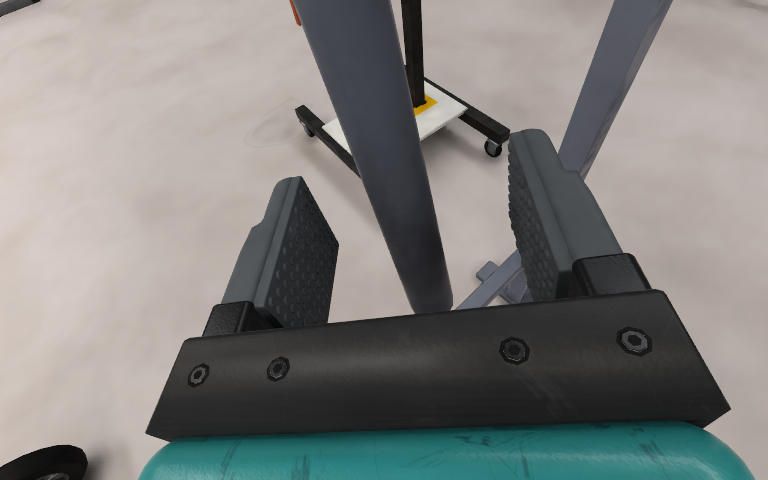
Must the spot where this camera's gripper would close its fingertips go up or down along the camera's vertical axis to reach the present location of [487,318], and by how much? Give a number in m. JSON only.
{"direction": "down", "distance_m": 0.030}

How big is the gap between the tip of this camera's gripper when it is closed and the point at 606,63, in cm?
39.0

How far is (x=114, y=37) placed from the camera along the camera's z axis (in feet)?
6.783

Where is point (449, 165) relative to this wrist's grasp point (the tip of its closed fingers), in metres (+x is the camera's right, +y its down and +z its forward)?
(0.209, -0.233, 1.069)

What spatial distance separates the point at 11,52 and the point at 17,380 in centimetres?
225.0

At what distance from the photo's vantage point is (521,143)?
104 millimetres

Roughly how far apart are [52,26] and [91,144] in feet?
4.836

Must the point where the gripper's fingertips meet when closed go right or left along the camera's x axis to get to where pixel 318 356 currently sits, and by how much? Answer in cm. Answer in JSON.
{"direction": "left", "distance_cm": 2.2}

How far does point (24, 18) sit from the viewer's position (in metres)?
2.405

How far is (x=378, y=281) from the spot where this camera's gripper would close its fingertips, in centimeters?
87.8

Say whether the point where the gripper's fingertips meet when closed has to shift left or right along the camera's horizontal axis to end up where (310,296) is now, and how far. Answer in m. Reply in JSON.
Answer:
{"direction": "left", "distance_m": 0.033}

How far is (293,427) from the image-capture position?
0.061 meters

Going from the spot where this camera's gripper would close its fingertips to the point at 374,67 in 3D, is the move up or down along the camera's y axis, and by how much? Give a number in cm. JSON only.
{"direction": "up", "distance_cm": 2.2}

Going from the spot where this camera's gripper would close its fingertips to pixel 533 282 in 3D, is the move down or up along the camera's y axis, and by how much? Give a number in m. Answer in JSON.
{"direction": "down", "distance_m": 0.028}

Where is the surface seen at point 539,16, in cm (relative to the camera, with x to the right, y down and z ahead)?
(70.1, -100.7, 162.2)

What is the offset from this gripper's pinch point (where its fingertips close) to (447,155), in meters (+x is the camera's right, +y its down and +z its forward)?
(0.207, -0.272, 1.095)

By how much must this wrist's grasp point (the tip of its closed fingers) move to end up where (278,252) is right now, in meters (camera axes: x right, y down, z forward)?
(-0.039, 0.019, -0.029)

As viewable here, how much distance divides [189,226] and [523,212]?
1295 mm

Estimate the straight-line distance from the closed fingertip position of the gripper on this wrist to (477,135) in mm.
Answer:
1224

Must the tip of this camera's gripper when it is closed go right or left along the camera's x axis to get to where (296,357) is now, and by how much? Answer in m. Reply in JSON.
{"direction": "left", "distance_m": 0.027}
